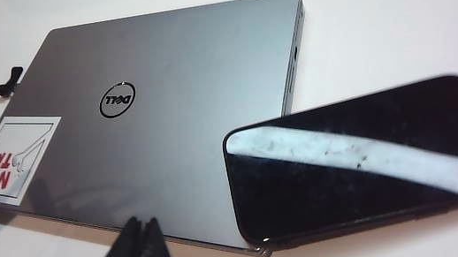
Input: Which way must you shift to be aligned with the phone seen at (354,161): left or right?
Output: Right
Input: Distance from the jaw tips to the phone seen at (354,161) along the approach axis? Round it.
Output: Roughly 5 in
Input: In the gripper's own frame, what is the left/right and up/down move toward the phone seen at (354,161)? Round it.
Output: Right 4 in / down 4 in
